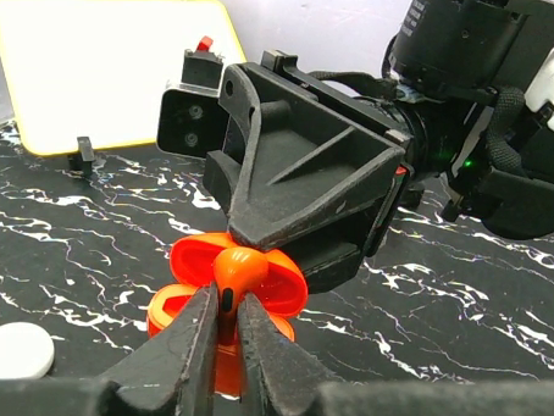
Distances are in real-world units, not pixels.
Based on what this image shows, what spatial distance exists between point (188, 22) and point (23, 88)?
0.238 metres

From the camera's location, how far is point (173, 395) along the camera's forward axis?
6.7cm

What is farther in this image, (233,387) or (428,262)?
(428,262)

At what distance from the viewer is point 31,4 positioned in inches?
21.22

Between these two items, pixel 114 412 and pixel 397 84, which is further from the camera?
pixel 397 84

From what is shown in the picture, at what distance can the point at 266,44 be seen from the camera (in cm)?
70.1

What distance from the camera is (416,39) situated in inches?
10.18

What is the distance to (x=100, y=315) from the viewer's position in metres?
0.349

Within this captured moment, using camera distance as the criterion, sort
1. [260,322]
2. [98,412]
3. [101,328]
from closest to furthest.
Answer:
[98,412], [260,322], [101,328]

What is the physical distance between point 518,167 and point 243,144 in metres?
0.149

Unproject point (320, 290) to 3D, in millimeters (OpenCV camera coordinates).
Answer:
(19, 36, 211)

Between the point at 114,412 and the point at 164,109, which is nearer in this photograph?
the point at 114,412

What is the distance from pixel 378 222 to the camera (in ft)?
0.717

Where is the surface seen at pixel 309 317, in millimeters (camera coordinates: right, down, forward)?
(26, 89, 387)

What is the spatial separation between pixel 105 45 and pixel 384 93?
1.378 feet

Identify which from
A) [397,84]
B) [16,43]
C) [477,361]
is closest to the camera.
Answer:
[397,84]

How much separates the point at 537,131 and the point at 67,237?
0.365 meters

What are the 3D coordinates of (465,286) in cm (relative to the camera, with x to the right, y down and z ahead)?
(17.5, 7.3, 45.8)

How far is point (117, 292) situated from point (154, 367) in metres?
0.311

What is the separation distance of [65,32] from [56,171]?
0.555 feet

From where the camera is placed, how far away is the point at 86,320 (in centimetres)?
34.2

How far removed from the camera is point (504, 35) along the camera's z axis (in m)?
0.247

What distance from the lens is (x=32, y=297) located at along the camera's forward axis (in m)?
0.351
